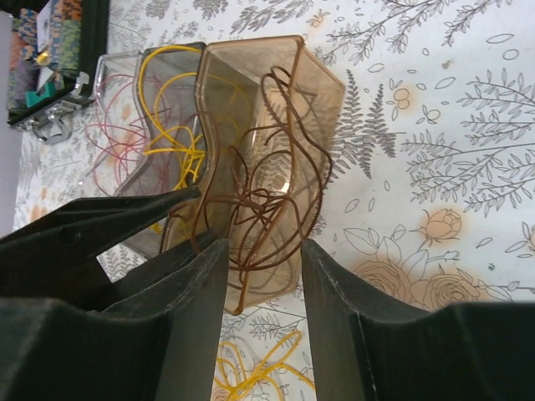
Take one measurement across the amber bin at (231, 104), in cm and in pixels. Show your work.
True size ≈ 16.5 cm
Edges: (267, 37), (277, 295)
Size in pixels = √((277 − 267)² + (295 − 37)²) = 258 px
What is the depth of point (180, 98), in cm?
30.7
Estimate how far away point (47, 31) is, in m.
0.52
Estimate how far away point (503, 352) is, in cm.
3.1
